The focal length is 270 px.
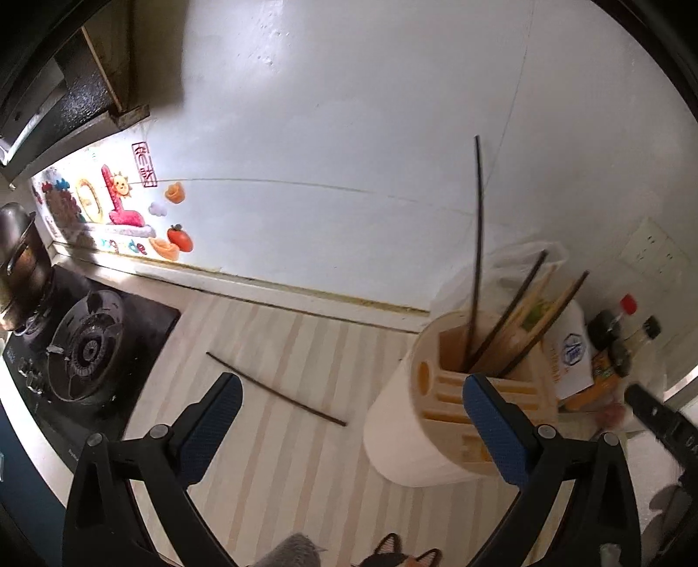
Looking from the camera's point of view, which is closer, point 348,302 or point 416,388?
point 416,388

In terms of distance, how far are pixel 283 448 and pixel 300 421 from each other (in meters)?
0.04

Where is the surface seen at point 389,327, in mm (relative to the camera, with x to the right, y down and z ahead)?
(67, 59, 428)

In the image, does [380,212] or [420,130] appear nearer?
[420,130]

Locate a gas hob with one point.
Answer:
(83, 349)

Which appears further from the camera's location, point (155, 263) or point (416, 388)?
point (155, 263)

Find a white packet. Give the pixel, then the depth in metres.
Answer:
(567, 349), 0.235 metres

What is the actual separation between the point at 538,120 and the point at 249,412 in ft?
1.60

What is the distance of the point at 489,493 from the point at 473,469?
0.26 metres

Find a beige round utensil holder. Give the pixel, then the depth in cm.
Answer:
(436, 419), 15.1 cm

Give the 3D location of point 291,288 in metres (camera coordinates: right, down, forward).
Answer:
(-0.090, -0.004, 0.416)

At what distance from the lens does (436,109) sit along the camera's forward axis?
194 mm

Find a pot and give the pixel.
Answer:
(18, 257)

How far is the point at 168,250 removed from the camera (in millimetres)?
408

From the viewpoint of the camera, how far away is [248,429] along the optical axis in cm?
30.9

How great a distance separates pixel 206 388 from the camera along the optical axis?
336mm

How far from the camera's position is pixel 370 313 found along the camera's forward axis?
16.23 inches

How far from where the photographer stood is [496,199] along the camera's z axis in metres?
0.25

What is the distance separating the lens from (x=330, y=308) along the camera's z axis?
1.382 ft

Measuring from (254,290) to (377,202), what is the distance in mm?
253

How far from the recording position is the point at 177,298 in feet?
1.40
